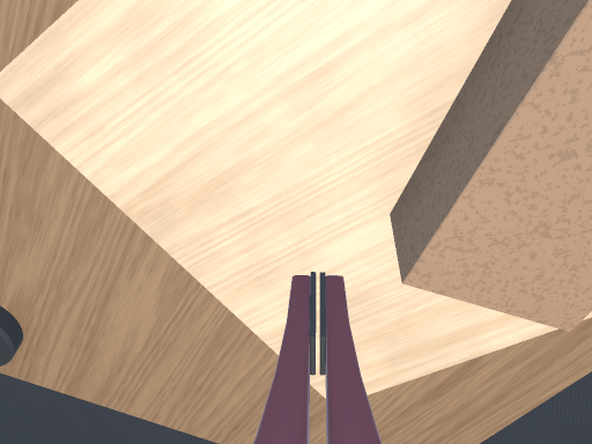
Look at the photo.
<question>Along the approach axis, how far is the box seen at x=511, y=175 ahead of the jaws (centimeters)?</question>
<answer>Close to 14.1 cm.</answer>
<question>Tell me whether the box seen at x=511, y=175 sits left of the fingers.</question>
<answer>No</answer>
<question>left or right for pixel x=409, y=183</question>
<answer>That's right.</answer>
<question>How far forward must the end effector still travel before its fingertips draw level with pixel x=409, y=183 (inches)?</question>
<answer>Close to 8.4 in.</answer>
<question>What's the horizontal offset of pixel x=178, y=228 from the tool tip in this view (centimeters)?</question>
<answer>I'd say 10.8 cm left.</answer>
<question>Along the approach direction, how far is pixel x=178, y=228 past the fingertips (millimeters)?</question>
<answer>217 mm from the fingertips.</answer>
